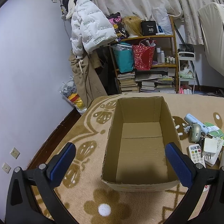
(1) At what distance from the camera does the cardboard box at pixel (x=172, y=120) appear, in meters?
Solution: 0.213
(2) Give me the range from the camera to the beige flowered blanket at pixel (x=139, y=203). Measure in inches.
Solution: 6.9
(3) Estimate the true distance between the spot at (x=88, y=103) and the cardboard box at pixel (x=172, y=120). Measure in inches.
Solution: 43.6
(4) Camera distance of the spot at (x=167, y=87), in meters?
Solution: 1.076
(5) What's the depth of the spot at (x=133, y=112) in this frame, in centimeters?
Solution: 34.7
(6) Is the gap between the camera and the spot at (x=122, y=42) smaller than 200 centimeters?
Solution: Yes.
